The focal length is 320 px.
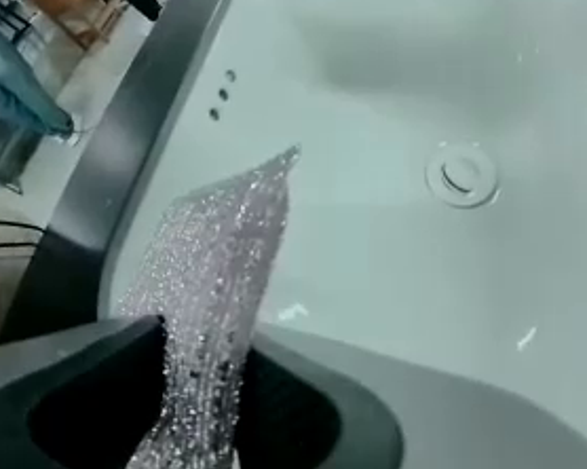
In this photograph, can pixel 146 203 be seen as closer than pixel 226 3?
Yes

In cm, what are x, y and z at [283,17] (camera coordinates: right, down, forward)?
(0.1, -20.8, 27.0)

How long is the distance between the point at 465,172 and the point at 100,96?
2268mm

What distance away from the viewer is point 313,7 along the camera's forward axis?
10.67 inches

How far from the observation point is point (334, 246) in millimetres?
278

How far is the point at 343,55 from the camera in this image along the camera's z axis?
0.960 feet

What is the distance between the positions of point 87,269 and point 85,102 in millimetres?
2295

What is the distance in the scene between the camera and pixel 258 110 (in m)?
0.266

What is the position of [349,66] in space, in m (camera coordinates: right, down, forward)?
(0.063, -0.162, 0.297)

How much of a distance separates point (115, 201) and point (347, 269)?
0.612ft

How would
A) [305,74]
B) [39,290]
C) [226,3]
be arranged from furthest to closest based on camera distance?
[305,74]
[226,3]
[39,290]

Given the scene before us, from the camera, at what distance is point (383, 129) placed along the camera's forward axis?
300mm

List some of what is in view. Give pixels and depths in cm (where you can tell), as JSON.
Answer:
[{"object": "drain", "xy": [459, 178], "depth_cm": 27.9}, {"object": "glittery silver scrub cloth", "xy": [207, 341]}]

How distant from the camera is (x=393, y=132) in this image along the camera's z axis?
29.8 cm

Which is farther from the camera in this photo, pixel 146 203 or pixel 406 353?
pixel 406 353

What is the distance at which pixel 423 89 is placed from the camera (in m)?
0.293

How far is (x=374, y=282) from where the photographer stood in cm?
26.6

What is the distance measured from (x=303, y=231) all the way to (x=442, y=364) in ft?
0.490
